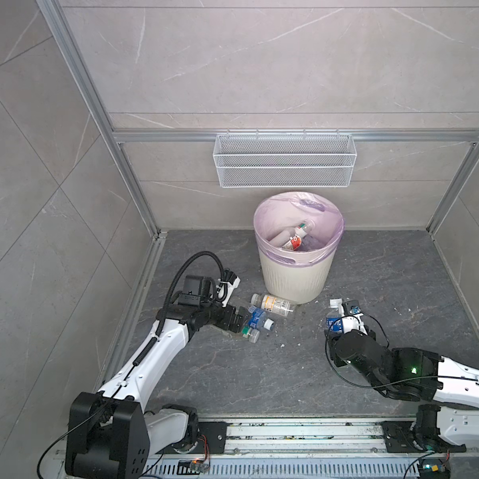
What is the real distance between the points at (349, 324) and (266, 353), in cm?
35.5
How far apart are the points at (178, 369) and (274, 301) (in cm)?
34.9
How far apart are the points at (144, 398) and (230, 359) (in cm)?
44.8
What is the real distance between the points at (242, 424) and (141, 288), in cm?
60.8
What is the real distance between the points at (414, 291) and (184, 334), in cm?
82.1
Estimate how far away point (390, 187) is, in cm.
111.3
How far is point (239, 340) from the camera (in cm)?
91.9
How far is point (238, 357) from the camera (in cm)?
88.9
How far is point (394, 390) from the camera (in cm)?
51.7
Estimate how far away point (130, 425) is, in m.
0.394
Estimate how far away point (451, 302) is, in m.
1.017
